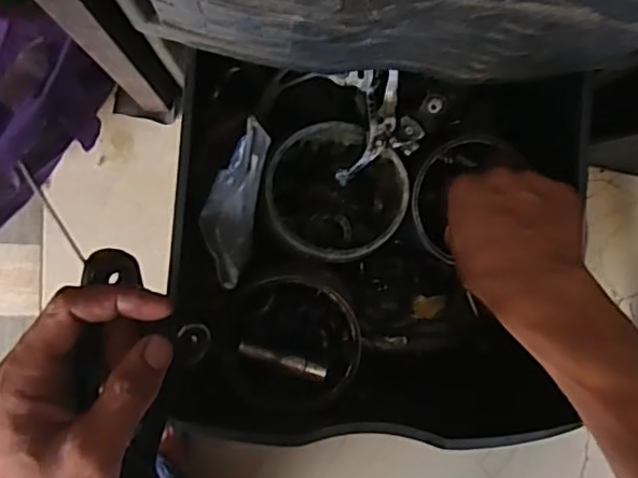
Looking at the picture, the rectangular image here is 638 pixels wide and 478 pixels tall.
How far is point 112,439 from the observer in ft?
0.973

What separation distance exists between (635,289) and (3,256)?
609mm

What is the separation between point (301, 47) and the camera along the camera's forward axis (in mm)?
372

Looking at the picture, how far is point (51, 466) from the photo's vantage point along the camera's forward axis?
0.949ft

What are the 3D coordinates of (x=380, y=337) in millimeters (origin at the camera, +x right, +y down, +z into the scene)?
(58, 93, 600)

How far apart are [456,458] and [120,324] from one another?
0.407 metres

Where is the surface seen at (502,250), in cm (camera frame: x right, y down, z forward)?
(11.3, 0.7, 39.1)

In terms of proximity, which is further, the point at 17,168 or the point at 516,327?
the point at 17,168

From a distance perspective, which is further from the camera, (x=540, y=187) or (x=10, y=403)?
(x=540, y=187)

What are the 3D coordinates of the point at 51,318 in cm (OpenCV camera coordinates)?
(-12.6, 3.7, 30.7)

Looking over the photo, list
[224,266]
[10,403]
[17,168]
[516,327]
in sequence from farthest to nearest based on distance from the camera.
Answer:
[17,168] → [224,266] → [516,327] → [10,403]

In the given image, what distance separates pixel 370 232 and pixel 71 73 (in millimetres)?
250

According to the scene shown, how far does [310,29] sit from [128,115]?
304mm

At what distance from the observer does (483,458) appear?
625mm

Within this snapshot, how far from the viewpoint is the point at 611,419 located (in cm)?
33.3

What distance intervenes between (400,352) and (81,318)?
1.174 feet

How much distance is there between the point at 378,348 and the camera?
23.59 inches

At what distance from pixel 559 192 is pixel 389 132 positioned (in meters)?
0.124

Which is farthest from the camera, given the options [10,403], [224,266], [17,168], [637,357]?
[17,168]

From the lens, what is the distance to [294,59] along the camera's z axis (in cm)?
38.7

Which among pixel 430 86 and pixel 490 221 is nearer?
pixel 490 221

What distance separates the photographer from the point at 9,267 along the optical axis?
60.2cm

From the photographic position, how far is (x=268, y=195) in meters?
0.446
